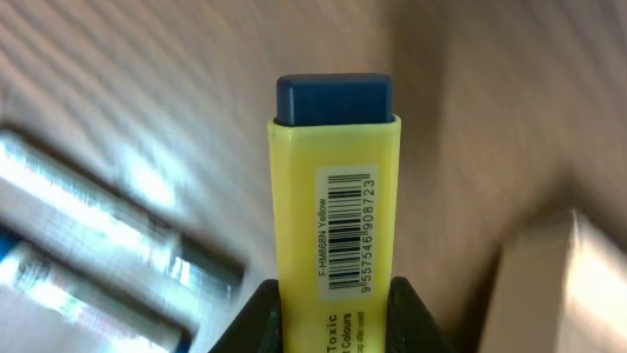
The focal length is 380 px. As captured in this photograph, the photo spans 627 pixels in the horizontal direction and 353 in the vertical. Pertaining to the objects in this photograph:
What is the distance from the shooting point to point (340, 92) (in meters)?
0.067

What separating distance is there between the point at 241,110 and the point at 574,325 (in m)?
0.213

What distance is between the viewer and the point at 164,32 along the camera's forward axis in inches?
6.83

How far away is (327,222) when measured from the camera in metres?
0.074

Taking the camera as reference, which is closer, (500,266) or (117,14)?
(117,14)

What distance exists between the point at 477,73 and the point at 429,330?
15.3 cm

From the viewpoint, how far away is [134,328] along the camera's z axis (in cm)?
20.1

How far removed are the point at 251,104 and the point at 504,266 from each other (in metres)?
0.151

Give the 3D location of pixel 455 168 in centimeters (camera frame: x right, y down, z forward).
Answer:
(7.5, -0.4, 19.7)

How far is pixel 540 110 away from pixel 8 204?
272 mm

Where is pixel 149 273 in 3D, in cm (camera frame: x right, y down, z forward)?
(-8.7, 5.1, 20.6)

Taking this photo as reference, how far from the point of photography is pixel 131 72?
0.583ft

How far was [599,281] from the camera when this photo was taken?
187mm

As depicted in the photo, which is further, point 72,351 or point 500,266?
point 72,351

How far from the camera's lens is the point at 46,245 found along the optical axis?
19.9cm

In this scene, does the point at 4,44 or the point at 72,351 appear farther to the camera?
the point at 72,351

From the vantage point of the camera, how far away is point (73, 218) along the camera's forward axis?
19.6 cm

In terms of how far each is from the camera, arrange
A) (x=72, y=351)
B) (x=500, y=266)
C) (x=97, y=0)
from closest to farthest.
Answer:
(x=97, y=0) < (x=500, y=266) < (x=72, y=351)

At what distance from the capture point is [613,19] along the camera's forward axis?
17.9 centimetres

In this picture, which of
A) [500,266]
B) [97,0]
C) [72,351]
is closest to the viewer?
[97,0]

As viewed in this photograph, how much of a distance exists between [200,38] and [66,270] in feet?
0.450

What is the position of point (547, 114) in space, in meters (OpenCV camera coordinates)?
(0.121, -0.032, 0.191)

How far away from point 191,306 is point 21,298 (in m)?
0.088
